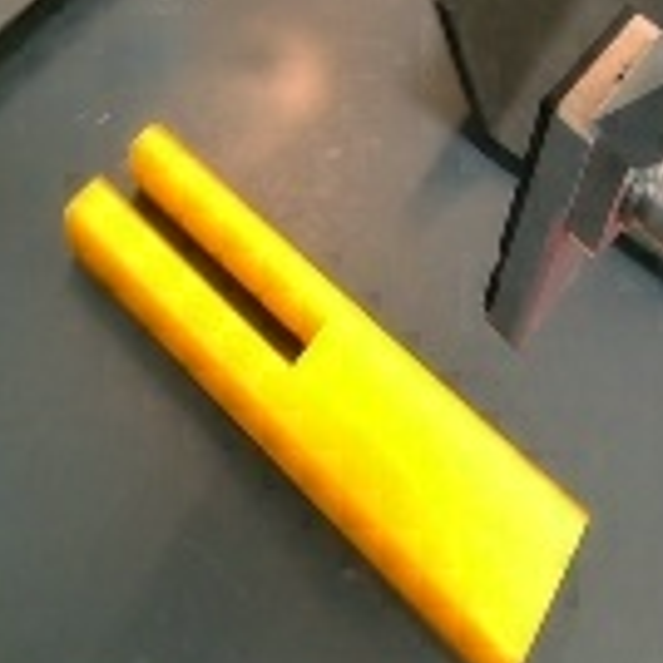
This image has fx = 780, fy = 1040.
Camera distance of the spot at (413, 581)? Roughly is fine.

186 mm.

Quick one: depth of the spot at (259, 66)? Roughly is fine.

269 mm.

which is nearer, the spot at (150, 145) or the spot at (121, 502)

The spot at (121, 502).

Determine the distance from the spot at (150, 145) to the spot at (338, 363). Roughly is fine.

78 mm.

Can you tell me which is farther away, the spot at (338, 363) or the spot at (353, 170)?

The spot at (353, 170).

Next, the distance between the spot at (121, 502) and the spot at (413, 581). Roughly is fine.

75 mm.

